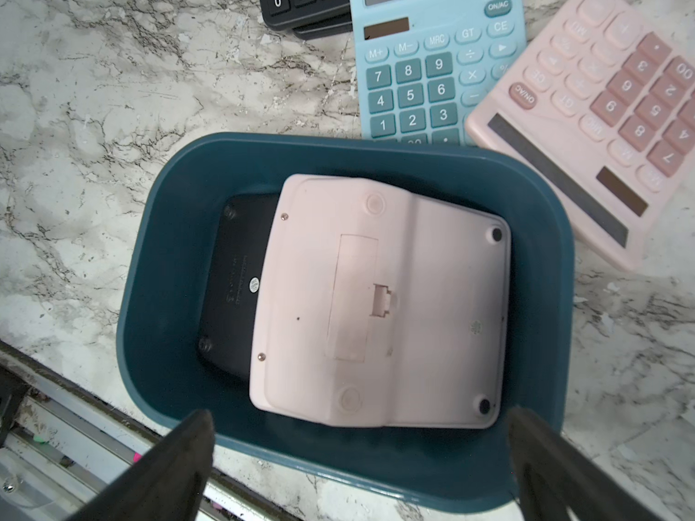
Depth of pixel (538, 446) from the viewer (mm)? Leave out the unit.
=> 83
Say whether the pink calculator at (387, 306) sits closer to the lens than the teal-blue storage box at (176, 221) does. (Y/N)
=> Y
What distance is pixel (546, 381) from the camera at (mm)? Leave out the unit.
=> 145
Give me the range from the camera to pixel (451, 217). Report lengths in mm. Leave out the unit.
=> 174
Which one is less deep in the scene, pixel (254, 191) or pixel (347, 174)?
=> pixel (347, 174)
